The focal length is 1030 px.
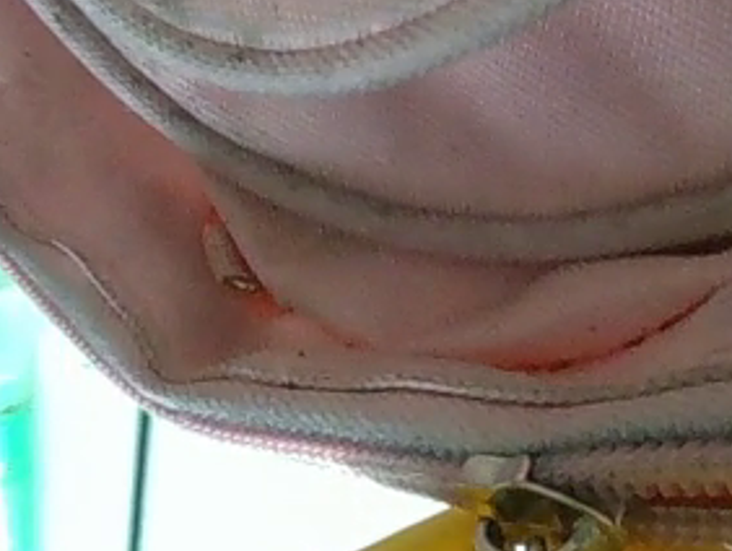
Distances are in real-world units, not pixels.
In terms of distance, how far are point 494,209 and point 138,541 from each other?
7.37 inches

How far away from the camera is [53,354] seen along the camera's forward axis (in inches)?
10.26

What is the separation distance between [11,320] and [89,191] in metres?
0.140

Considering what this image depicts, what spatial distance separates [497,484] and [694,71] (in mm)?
46

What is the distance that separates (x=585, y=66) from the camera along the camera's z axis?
10.4cm

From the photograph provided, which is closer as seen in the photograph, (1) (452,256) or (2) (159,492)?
(1) (452,256)

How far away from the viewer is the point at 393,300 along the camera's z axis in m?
0.121

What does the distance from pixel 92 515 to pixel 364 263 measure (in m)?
0.181

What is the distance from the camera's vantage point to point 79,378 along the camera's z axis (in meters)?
0.259

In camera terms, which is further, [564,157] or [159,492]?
[159,492]

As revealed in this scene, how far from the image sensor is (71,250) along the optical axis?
13.1cm

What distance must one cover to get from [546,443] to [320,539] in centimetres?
15.1

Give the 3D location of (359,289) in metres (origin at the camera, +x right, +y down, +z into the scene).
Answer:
(0.000, 0.002, 0.122)

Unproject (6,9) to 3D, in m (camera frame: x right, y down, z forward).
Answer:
(-0.047, -0.035, 0.139)

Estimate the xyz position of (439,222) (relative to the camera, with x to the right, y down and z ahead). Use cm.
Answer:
(0.9, -0.6, 11.9)

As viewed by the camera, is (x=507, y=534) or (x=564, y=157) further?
(x=564, y=157)

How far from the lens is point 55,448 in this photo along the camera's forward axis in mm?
276

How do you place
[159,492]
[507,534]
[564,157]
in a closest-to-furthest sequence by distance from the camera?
[507,534] → [564,157] → [159,492]

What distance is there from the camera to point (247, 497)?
0.803 feet

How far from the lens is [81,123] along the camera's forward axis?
5.36 inches

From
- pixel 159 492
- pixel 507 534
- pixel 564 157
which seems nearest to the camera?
pixel 507 534

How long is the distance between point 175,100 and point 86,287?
0.081 feet

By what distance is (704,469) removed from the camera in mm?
90
